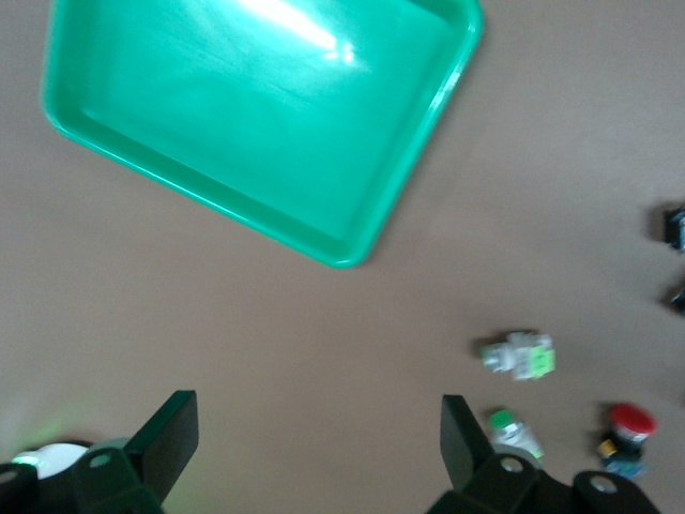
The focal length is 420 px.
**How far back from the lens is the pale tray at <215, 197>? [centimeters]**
not in this picture

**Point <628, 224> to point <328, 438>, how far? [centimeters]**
roughly 40.2 centimeters

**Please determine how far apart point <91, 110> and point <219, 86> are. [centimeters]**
roughly 13.9 centimeters

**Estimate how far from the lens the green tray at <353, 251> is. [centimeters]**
roughly 39.1 centimeters

